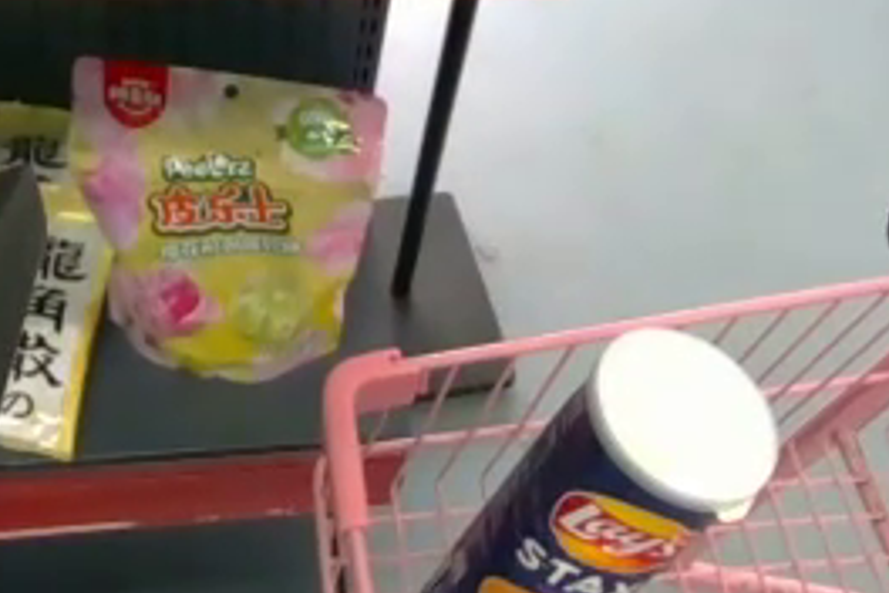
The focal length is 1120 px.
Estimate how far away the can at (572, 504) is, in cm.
39.5
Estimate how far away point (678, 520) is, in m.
0.370
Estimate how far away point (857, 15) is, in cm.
196.7
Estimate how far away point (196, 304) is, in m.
0.649
